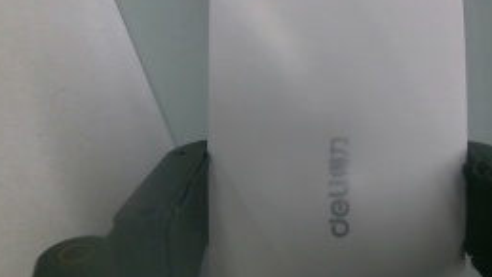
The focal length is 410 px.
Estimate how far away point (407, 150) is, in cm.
8.6
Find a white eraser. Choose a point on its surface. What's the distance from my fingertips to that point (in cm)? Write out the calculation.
Where the fingertips would meet: pixel (332, 167), depth ≈ 11.2 cm
White eraser: pixel (337, 135), depth ≈ 8.6 cm
Forward = object depth − fingertip depth = 8.6 − 11.2 = -2.6 cm
Right of the fingertips ≈ -0.1 cm
Down from the fingertips ≈ -0.8 cm
Straight-line distance = √(forward² + right² + down²) = √((-2.6)² + (-0.1)² + (-0.8)²) = 2.7 cm
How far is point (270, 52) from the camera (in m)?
0.092
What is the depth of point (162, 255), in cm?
6.2
